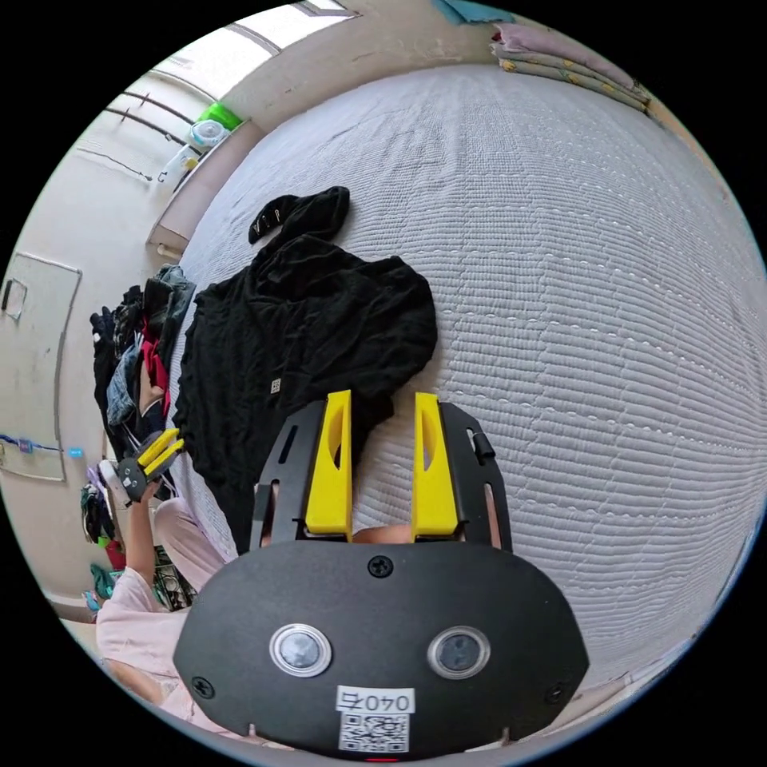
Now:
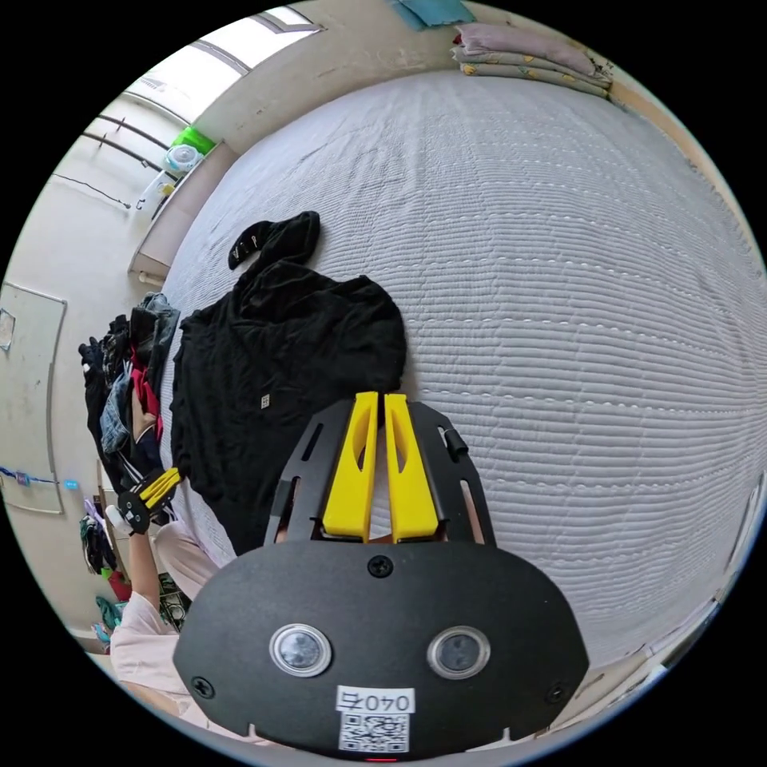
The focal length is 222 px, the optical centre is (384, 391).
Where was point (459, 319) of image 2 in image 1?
[501, 315]
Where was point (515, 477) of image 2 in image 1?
[547, 498]
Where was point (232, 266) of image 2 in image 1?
[252, 240]
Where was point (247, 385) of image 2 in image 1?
[257, 366]
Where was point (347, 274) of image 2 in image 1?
[377, 254]
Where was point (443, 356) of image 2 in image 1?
[481, 355]
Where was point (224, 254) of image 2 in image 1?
[245, 228]
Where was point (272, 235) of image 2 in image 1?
[296, 209]
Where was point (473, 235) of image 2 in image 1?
[519, 226]
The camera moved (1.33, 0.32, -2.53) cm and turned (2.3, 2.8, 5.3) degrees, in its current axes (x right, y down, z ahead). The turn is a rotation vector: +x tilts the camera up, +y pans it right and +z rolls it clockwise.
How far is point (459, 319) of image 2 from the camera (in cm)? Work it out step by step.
Match in image 1: (501, 315)
Lens distortion: too large to triangulate
Depth by eye ≈ 19.8 cm
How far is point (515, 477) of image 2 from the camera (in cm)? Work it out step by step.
Match in image 1: (547, 498)
Lens distortion: too large to triangulate
Depth by eye ≈ 16.0 cm
